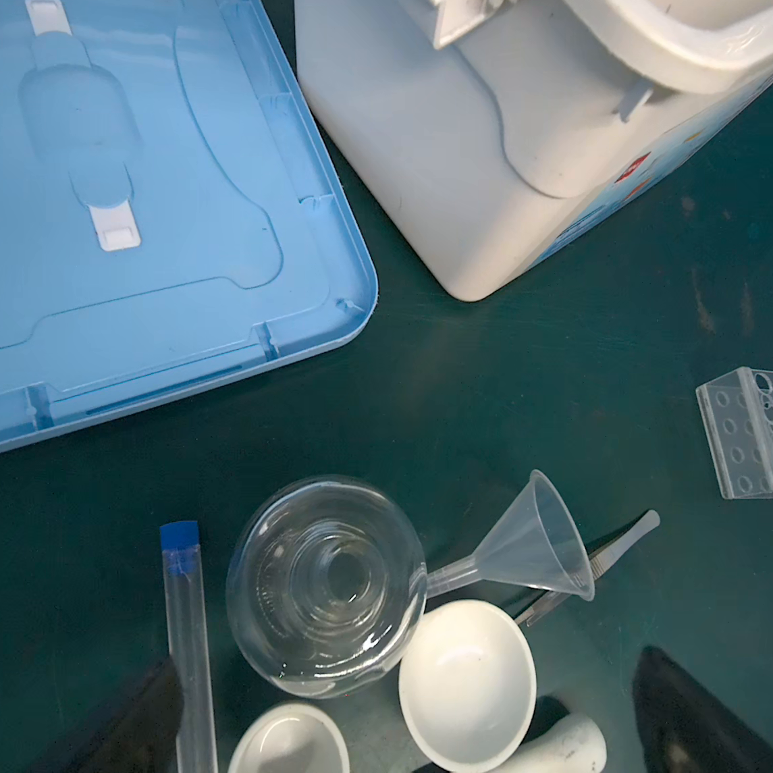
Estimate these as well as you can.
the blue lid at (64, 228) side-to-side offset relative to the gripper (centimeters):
left: 16.7
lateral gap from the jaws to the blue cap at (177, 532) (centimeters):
left: 9.8
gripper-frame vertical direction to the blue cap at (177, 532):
down
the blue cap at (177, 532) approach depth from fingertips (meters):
0.094
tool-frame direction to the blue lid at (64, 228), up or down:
up
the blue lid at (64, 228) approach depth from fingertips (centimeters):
18.0
